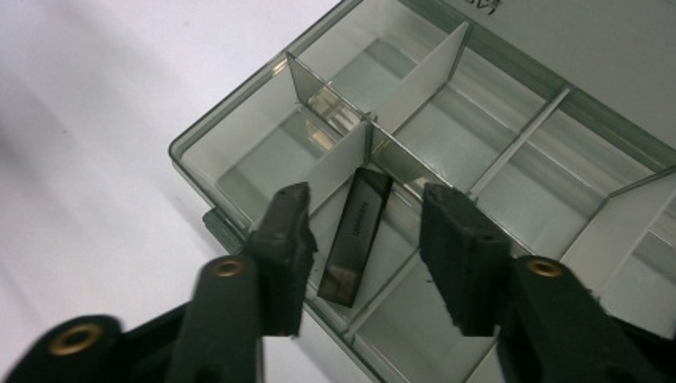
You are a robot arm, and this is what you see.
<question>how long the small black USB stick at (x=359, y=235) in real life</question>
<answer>2.4 inches</answer>
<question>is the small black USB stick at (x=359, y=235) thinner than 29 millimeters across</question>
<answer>yes</answer>
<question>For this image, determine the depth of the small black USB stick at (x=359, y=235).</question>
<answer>5.9 inches</answer>
